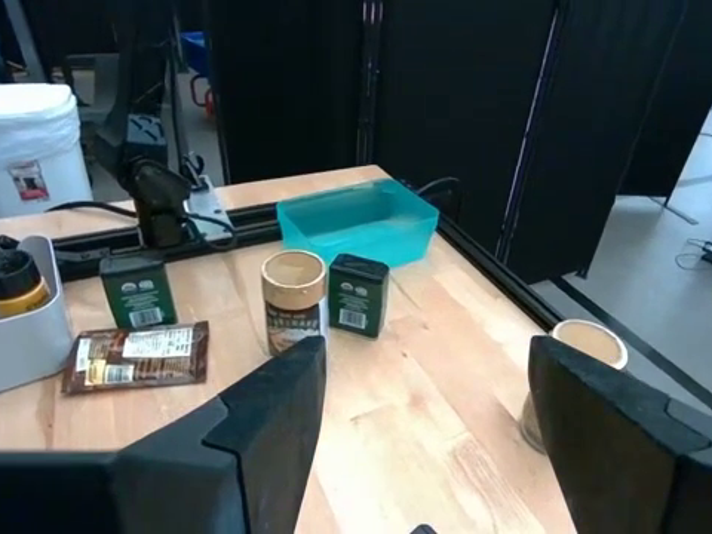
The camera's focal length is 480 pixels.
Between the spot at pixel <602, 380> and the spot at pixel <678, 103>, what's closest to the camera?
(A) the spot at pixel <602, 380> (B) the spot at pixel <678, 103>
A
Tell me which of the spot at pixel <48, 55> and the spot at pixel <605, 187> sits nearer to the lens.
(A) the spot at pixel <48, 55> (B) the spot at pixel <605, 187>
B
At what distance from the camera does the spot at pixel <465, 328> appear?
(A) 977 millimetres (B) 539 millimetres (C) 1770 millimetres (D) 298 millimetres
B
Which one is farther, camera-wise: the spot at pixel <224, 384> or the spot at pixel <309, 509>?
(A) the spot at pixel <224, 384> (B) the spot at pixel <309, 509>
A
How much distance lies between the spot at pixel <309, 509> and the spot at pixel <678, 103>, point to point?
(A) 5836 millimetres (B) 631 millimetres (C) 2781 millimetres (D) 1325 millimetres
C
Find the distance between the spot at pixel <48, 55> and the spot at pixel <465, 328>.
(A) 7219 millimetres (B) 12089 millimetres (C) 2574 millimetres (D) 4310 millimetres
C
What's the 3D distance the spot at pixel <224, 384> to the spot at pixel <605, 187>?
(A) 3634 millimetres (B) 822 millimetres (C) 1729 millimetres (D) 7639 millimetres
C
